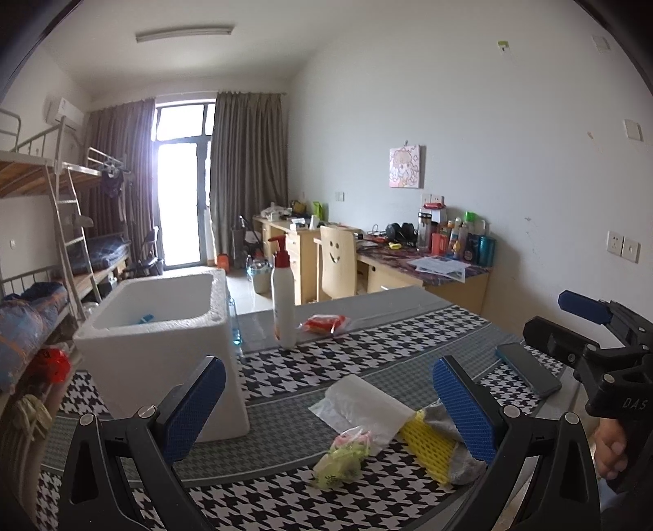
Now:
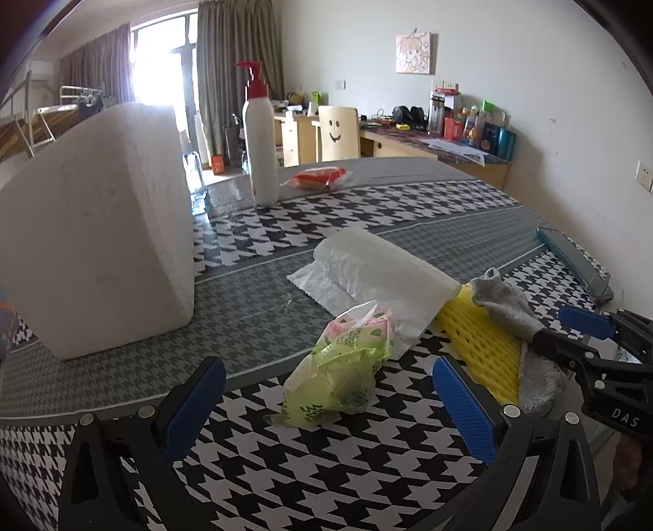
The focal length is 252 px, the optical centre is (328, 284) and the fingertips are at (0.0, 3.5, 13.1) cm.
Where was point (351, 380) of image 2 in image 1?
[348, 464]
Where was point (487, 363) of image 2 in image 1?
[429, 456]
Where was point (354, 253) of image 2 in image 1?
[351, 395]
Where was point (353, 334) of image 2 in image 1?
[349, 444]
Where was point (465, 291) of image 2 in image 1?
[419, 415]
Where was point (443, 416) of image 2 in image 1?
[400, 484]
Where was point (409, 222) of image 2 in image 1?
[390, 363]
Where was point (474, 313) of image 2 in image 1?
[424, 427]
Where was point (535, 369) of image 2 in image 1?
[461, 457]
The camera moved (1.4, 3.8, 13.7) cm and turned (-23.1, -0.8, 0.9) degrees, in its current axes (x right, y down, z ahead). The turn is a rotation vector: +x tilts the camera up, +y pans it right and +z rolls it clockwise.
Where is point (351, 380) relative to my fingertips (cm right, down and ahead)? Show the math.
In image 1: (348, 464)
Lens distortion: too large to triangulate
Depth by eye ≈ 10.6 cm
Right of the camera ≈ 1.0 cm
Down from the camera ≈ 4.3 cm
Offset = (right, down, depth) − fingertips = (1.0, 4.3, 10.6) − (0.0, 3.5, 13.1) = (1.0, 0.8, -2.5) cm
Between the fingers? maybe
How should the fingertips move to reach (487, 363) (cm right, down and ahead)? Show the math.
In image 1: (429, 456)
Lens distortion: large, but it mostly cancels out here
With the camera's turn undone = (429, 456) rotated by (23.1, 0.8, -0.9) degrees = (418, 333)
Shift in x = 418 − 487 = -69 px
Pixels from centre = 418 − 328 = 90 px
Depth = (focal length × move right − pixels from centre × move ahead) / shift = (252 × 1.4 − 90 × 13.7) / (-69) = (352.8 − 1233) / (-69) = -880.2 / (-69) = 12.8 cm
Right of the camera ≈ 9.9 cm
Down from the camera ≈ 4.9 cm
Offset = (right, down, depth) − fingertips = (9.9, 4.9, 12.8) − (0.0, 3.5, 13.1) = (9.9, 1.4, -0.3) cm
Between the fingers? no
